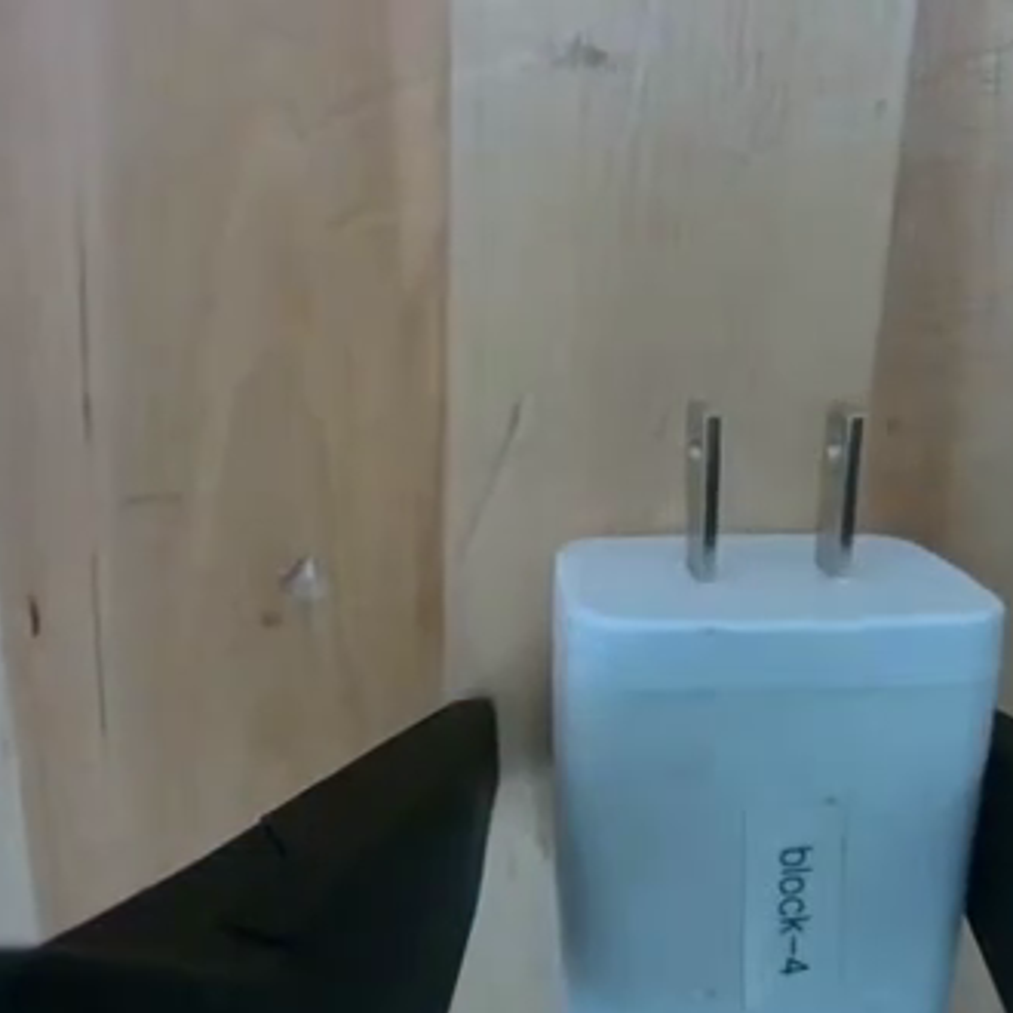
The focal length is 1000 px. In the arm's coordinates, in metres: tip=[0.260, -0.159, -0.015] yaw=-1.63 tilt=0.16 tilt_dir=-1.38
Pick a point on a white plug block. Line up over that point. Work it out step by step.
White plug block: at (772, 781)
Spot straight below the gripper: (718, 735)
Offset right in the image ≈ -0.003 m
Offset up in the image ≈ 0.012 m, after correcting for the viewing angle (in raw pixels, the point is below the landing spot)
Image right, in the arm's axes = (cos(yaw), sin(yaw)) = (cos(-1.63), sin(-1.63)) = (-0.059, -0.998)
Image up, in the arm's axes = (-sin(yaw), cos(yaw)) = (0.998, -0.059)
Move = offset right × image right + offset up × image up = -0.003 × (-0.059, -0.998) + 0.012 × (0.998, -0.059) = (0.012, 0.002) m
Goal = tip + move = (0.260, -0.159) + (0.012, 0.002) = (0.272, -0.157) m
Length of the move = √(0.012² + 0.002²) = 0.012 m
Lined up already (within 0.02 m)? 0.012 < 0.02, so yes
